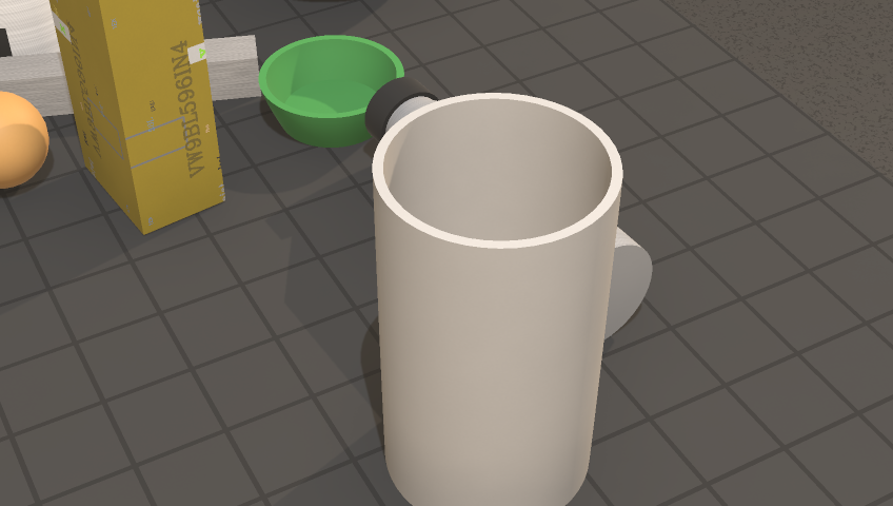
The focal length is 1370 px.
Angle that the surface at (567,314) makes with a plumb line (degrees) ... 0°
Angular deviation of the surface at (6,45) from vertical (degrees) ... 0°
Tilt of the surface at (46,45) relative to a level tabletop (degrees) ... 90°
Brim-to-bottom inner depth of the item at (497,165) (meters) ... 0.11 meters
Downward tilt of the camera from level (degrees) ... 42°
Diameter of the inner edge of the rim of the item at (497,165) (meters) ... 0.06 meters
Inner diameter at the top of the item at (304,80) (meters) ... 0.06 meters
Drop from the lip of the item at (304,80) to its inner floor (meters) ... 0.02 meters
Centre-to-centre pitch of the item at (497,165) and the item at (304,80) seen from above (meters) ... 0.20 meters
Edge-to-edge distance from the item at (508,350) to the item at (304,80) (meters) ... 0.13 meters
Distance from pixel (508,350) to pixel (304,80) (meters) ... 0.27 meters
